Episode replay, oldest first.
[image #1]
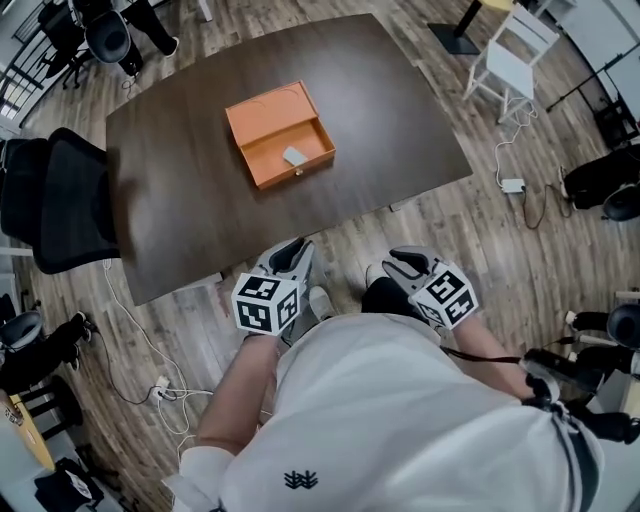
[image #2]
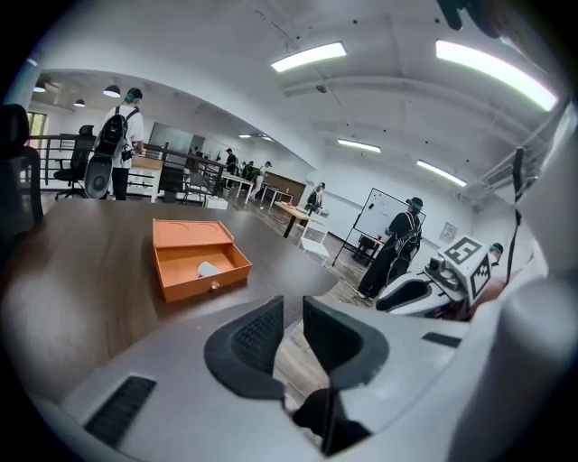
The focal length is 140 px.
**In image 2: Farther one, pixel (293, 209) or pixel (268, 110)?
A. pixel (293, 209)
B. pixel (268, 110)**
B

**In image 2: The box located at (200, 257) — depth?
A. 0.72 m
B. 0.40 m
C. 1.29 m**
B

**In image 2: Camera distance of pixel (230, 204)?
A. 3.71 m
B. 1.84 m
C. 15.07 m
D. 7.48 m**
A

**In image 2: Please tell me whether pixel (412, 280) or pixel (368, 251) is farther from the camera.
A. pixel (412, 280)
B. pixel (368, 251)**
B

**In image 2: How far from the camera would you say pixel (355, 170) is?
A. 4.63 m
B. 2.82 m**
A

